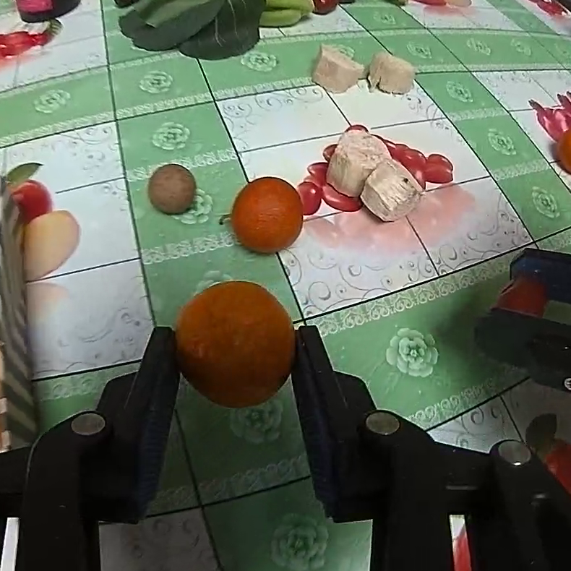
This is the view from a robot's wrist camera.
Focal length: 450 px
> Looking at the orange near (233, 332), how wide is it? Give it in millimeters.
The orange near (233, 332) is approximately 30 mm in width.
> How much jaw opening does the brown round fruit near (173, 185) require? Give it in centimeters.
The brown round fruit near (173, 185) is approximately 2.1 cm in width.
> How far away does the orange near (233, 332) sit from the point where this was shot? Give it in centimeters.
Looking through the camera, the orange near (233, 332) is about 10.5 cm away.
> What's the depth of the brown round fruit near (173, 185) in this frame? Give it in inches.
In this image, the depth of the brown round fruit near (173, 185) is roughly 7.6 in.
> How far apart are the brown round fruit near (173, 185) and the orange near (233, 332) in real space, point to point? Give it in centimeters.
The Euclidean distance from the brown round fruit near (173, 185) to the orange near (233, 332) measures 10.2 cm.
